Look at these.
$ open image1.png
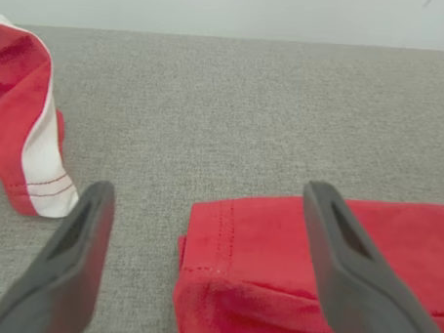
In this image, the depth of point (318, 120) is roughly 279 mm.
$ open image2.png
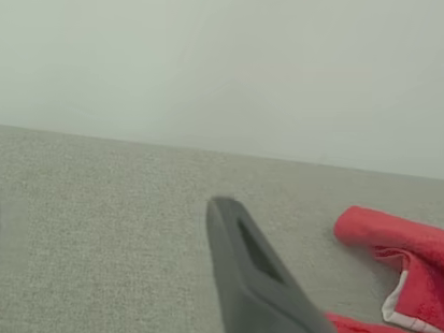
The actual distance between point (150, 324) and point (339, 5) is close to 431 mm.
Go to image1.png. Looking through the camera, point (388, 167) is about 248 mm away.
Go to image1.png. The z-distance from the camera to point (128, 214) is 208 mm.
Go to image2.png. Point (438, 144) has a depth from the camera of 668 mm.
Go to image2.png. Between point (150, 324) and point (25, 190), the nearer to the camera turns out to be point (150, 324).
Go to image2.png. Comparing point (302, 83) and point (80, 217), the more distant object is point (302, 83).
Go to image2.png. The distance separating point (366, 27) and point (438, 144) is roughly 173 mm.
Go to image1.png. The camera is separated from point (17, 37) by 201 mm.
